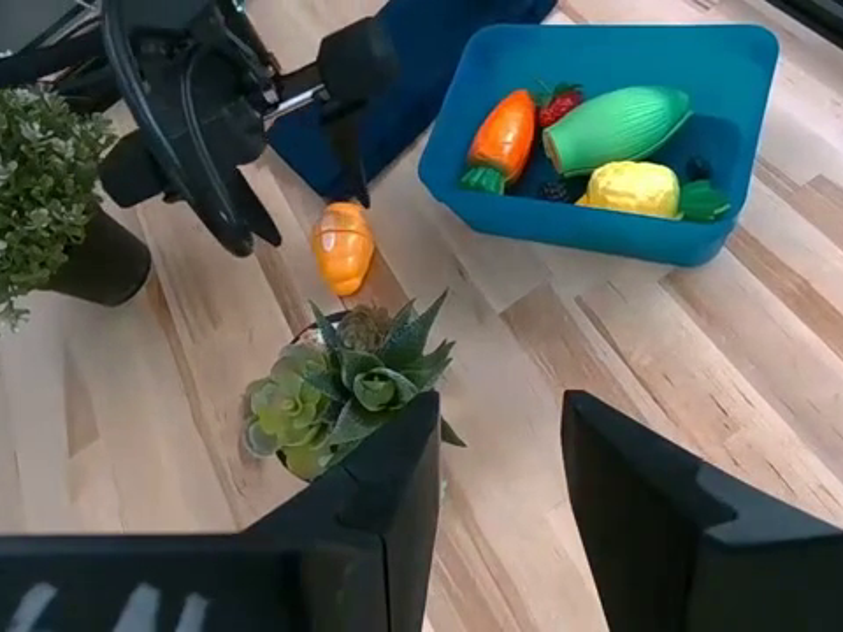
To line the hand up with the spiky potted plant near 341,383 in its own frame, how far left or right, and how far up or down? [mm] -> Left 70 mm and down 80 mm.
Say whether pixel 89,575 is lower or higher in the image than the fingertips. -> Lower.
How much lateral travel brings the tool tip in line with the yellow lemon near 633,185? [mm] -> Right 90 mm.
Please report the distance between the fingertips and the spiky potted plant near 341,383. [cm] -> 19.9 cm.
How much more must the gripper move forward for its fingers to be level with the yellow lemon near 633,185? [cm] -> 23.2 cm.
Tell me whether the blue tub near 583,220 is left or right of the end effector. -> Right.
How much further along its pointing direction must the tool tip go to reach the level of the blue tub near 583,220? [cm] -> 22.6 cm.
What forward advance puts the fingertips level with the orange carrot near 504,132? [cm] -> 30.5 cm.
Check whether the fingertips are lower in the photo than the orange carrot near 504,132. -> Yes.
